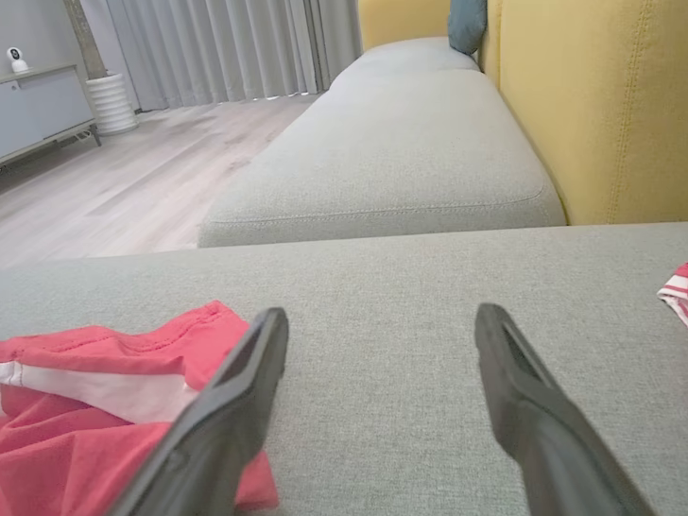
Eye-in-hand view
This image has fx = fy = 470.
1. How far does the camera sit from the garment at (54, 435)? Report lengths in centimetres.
~22.3 cm
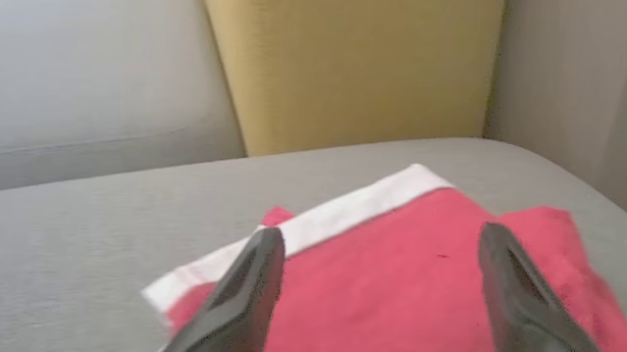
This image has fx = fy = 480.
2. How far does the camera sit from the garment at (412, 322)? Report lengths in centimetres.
~16.7 cm
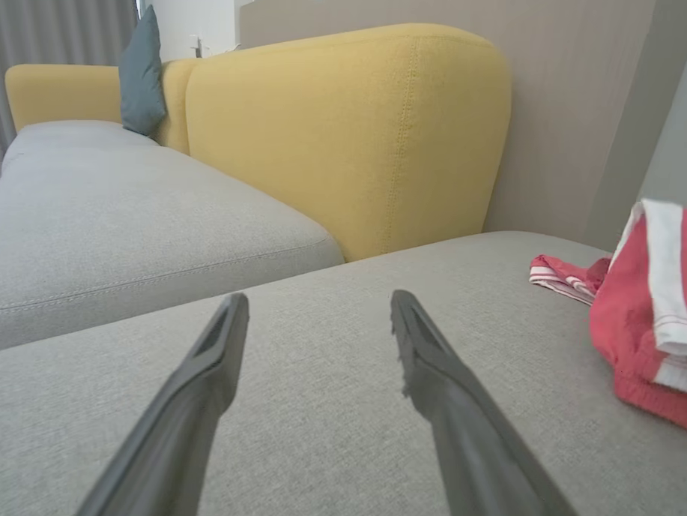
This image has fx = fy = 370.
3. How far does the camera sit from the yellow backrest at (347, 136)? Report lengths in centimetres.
~65.6 cm
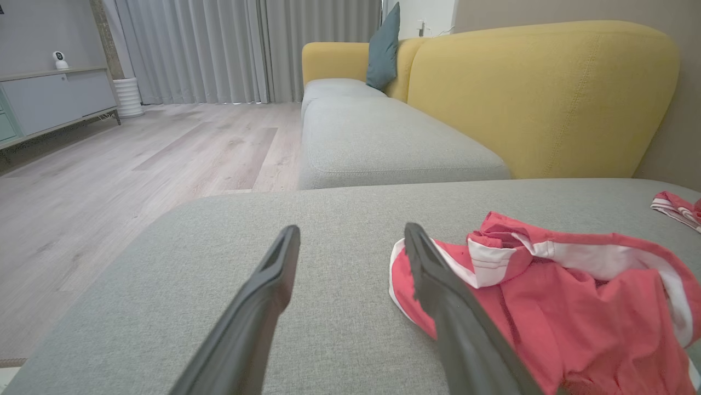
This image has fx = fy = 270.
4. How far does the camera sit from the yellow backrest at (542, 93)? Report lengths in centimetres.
~65.2 cm
